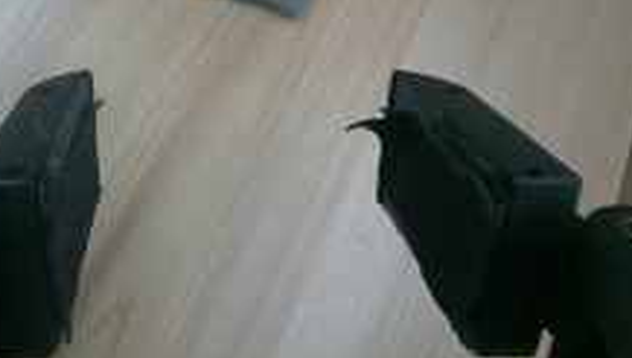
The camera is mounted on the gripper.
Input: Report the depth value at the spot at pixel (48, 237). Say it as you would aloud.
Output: eight centimetres
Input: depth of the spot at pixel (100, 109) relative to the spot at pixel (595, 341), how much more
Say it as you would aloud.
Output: ten centimetres
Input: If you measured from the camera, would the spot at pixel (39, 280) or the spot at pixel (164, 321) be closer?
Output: the spot at pixel (39, 280)
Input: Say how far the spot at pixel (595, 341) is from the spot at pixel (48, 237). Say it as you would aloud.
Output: six centimetres
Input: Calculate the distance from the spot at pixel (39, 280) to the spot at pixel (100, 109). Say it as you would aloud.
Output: eleven centimetres
